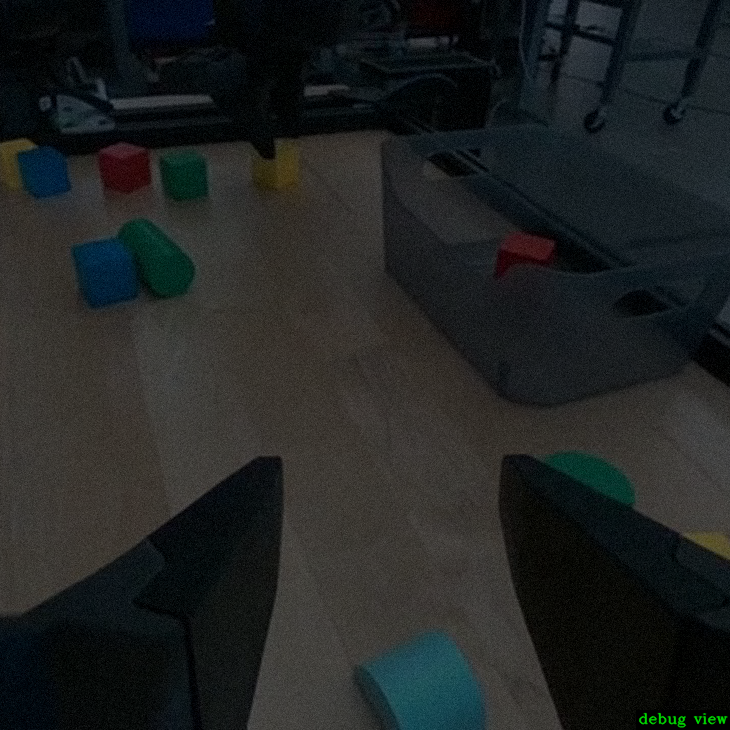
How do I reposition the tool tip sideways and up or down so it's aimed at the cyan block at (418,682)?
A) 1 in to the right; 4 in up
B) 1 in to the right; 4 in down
B
